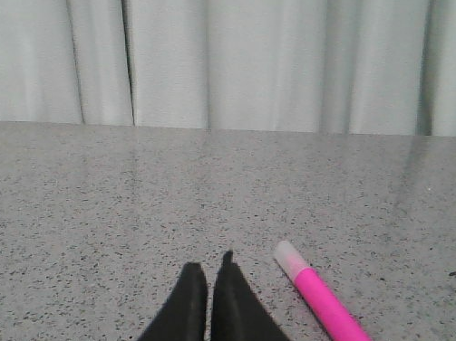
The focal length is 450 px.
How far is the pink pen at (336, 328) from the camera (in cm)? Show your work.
Real size: about 1.6 cm
Opposite edges: (328, 335), (352, 318)
Size in the image = sqrt((352 - 328)^2 + (335 - 318)^2) = 29 px
Distance = focal length * real size / size in the image = 450 * 1.6 / 29 = 24.8 cm
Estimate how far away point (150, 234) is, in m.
0.350
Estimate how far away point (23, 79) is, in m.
0.601
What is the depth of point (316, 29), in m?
0.573
